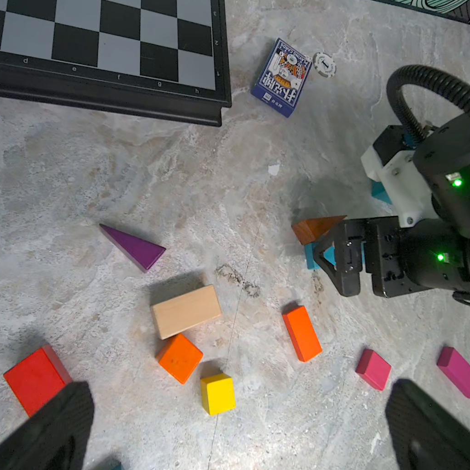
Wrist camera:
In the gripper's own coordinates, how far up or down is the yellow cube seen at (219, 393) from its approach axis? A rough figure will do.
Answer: down: 17 cm
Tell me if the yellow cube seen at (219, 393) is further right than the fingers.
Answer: no
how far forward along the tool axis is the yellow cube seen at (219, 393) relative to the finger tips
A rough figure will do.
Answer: 12 cm
